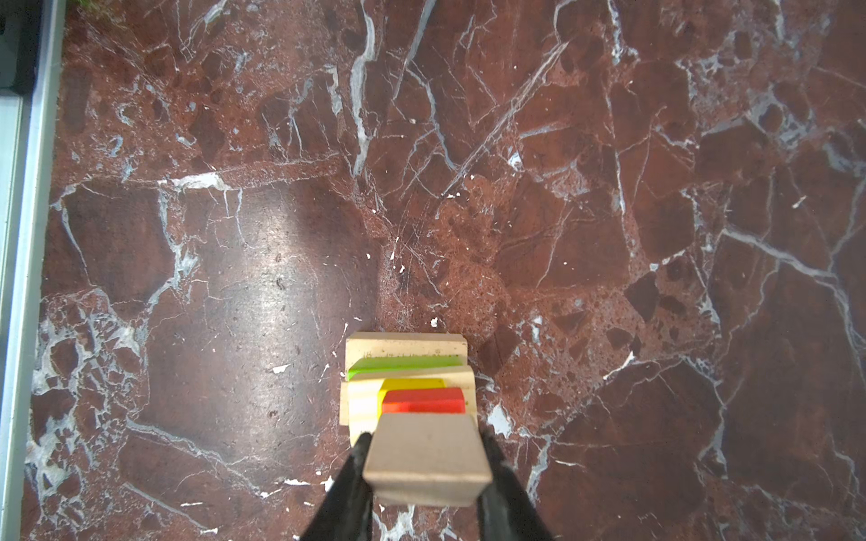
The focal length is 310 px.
If the rule is 'grab the tan wooden block at <365, 344> unless it is closer to the camera than the small tan block at <425, 466>', should the tan wooden block at <365, 344> be grabbed? yes
Suppose a cable pulls the small tan block at <425, 466> and the tan wooden block at <365, 344> toward the lens at the same speed. Does the small tan block at <425, 466> arrive first? yes
